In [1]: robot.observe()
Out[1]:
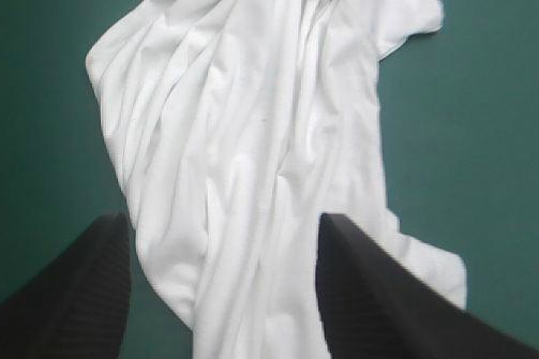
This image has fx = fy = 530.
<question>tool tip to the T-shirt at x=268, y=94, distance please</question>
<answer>28.2 centimeters</answer>
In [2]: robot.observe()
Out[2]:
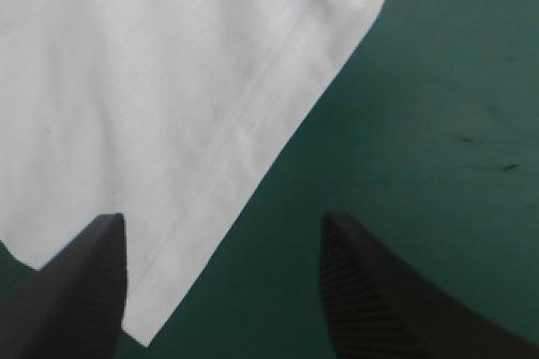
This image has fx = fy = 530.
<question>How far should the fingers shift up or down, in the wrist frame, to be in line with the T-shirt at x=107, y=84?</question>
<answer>0.8 centimeters up</answer>
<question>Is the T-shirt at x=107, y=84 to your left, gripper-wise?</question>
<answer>Yes</answer>
